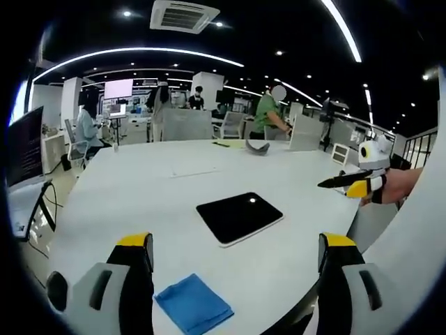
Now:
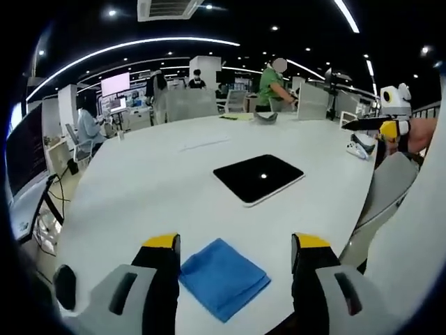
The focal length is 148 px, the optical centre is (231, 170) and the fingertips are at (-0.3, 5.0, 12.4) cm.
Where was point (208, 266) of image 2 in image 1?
[183, 295]
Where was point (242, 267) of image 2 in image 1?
[210, 300]
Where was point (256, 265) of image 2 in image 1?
[223, 300]
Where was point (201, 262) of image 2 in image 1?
[176, 291]
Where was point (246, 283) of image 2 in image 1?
[212, 312]
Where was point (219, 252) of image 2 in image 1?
[193, 285]
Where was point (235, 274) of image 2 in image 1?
[204, 305]
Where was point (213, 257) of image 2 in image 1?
[187, 289]
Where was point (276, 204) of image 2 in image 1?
[251, 246]
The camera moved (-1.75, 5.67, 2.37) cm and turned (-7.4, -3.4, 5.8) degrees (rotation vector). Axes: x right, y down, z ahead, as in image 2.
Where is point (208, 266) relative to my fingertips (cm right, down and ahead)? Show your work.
Match in image 1: (183, 295)
Lens distortion: too large to triangulate
Depth by eye ~ 17.3 cm
Right of the camera ~ -3.2 cm
Down from the camera ~ 13.3 cm
From the fingertips = (right, down, depth) - fingertips = (-3.2, 13.3, 17.3) - (-0.3, 5.0, 12.4) = (-2.9, 8.3, 4.9) cm
Between the fingers? no
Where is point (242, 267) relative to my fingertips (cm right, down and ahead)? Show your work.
Match in image 1: (210, 300)
Lens distortion: too large to triangulate
Depth by eye ~ 17.2 cm
Right of the camera ~ 1.5 cm
Down from the camera ~ 13.4 cm
From the fingertips = (right, down, depth) - fingertips = (1.5, 13.4, 17.2) - (-0.3, 5.0, 12.4) = (1.8, 8.4, 4.8) cm
Between the fingers? no
